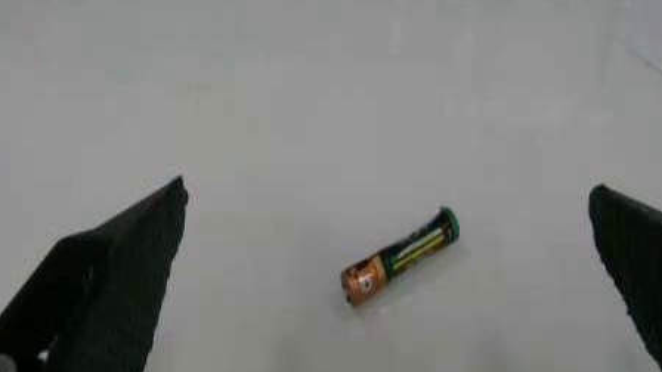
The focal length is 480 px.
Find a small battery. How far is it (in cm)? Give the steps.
Location: (399, 256)
Endpoints: (345, 292), (458, 221)
Apparent span = √((458 − 345)² + (292 − 221)²) = 133 px
True span ≈ 4.1 cm
Distance from the camera = focal length × true span / apparent span = 480 × 4.1 / 133 = 14.8 cm
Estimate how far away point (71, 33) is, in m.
0.254
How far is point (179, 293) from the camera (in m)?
0.161
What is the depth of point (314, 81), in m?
0.214
